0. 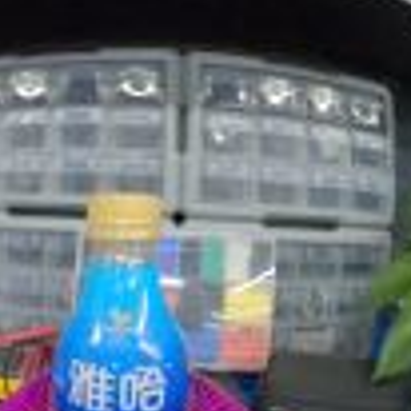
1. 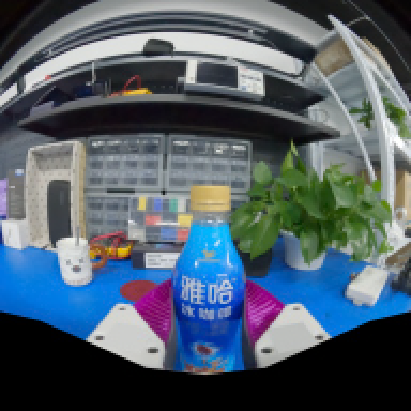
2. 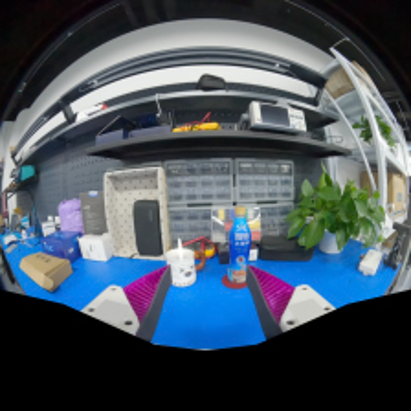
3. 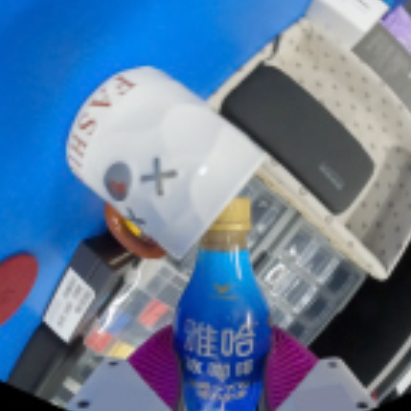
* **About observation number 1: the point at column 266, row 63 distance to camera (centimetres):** 60
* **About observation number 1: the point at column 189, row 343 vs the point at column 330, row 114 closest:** point at column 189, row 343
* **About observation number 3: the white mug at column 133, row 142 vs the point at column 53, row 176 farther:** point at column 53, row 176
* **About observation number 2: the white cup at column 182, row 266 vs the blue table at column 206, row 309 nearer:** blue table
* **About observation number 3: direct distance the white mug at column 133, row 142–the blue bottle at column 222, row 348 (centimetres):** 9
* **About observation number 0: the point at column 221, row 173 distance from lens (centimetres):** 30
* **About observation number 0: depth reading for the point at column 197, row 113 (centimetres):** 30
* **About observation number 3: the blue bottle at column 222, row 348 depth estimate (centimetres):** 9
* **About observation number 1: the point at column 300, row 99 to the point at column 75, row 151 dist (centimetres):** 74
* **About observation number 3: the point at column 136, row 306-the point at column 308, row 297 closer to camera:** point at column 136, row 306
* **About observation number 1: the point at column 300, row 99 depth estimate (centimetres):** 55
